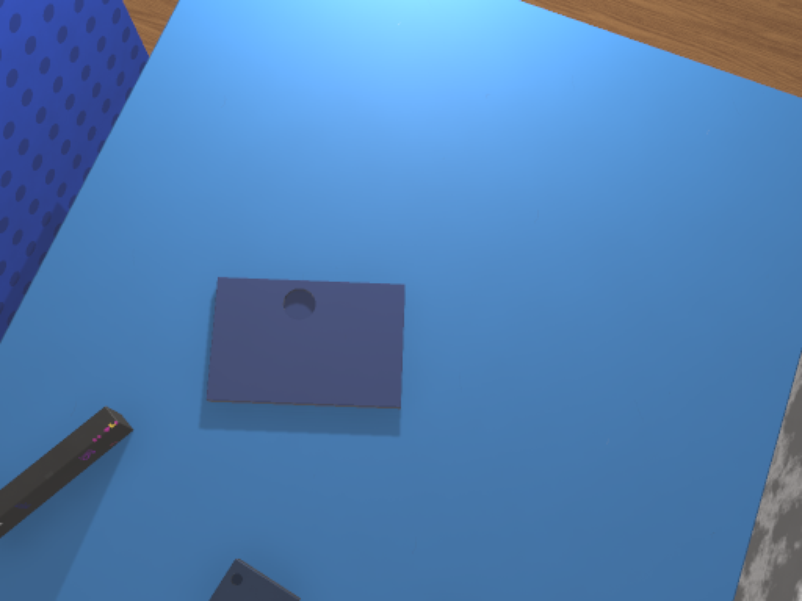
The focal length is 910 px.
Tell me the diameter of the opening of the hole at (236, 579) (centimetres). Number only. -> 1.0
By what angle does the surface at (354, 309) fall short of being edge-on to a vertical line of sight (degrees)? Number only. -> 90
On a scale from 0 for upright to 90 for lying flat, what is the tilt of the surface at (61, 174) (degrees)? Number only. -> 0
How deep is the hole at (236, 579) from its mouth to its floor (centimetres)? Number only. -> 0.7
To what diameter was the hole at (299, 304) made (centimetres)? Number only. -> 3.1
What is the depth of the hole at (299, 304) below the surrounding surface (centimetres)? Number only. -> 0.6
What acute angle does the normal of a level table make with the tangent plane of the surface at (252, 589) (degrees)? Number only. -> 90
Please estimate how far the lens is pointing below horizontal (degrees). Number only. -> 74
